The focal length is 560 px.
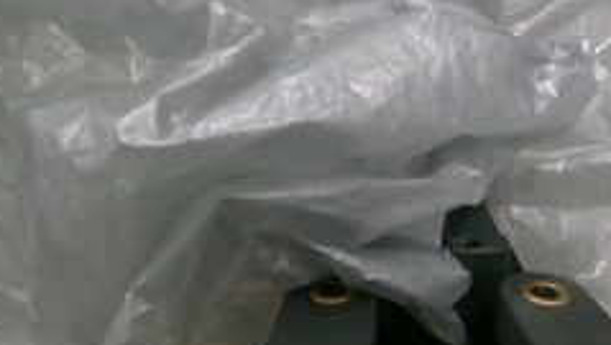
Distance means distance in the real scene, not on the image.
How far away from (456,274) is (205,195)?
0.04 metres

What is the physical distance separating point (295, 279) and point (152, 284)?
0.90 inches

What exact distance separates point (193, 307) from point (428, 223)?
41 millimetres

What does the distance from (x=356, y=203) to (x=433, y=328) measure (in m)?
0.02

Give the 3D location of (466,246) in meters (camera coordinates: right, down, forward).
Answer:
(0.025, 0.012, 0.084)

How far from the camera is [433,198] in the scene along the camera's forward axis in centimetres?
8.2

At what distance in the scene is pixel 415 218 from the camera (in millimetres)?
81

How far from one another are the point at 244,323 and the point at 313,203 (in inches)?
1.12

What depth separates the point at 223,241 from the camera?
8.7 cm

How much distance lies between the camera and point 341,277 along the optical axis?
80 millimetres

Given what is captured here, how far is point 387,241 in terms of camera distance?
0.270 ft

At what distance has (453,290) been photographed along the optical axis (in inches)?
3.06

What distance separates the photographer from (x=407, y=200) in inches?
3.18

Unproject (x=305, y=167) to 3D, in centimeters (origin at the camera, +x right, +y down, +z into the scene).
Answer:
(0.0, -0.1, 8.2)

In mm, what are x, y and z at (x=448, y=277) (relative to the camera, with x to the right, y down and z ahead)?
(21, 15, 78)

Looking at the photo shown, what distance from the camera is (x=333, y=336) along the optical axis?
70 millimetres

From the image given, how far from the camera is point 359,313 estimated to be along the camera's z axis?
0.07 m
